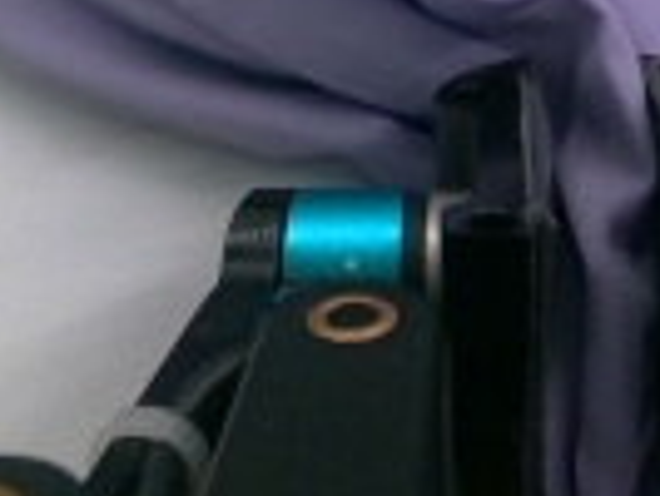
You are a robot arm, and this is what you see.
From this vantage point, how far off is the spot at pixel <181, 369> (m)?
roughly 0.078 meters
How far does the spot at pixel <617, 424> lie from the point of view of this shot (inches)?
roughly 3.4 inches
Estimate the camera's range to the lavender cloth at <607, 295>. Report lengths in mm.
roughly 88 millimeters
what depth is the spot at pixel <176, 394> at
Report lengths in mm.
roughly 76 millimeters
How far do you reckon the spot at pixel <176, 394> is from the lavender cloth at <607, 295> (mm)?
roughly 36 millimeters
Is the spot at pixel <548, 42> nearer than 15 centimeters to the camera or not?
yes
